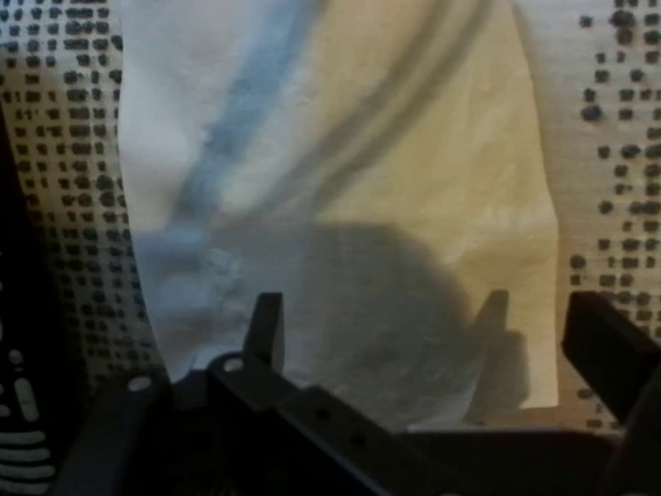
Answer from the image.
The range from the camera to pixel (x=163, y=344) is 0.209 m.
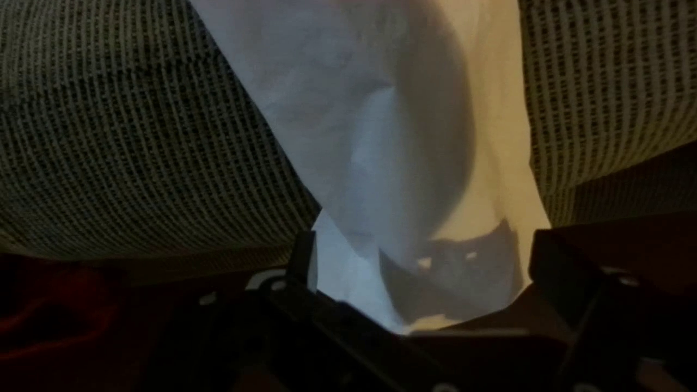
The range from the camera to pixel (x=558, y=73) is 0.170 m.
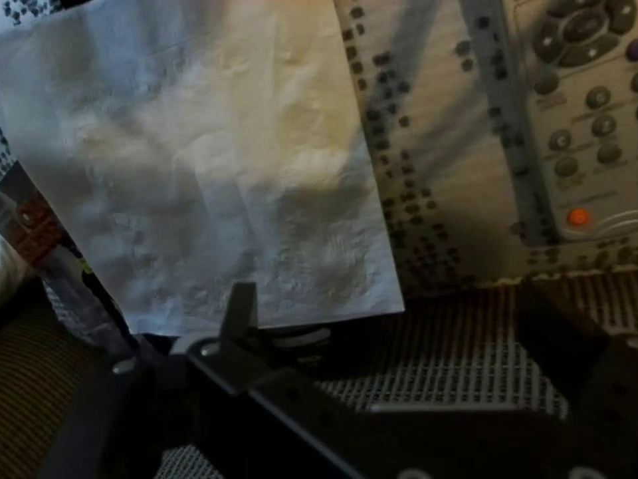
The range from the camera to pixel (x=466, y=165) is 0.203 m.
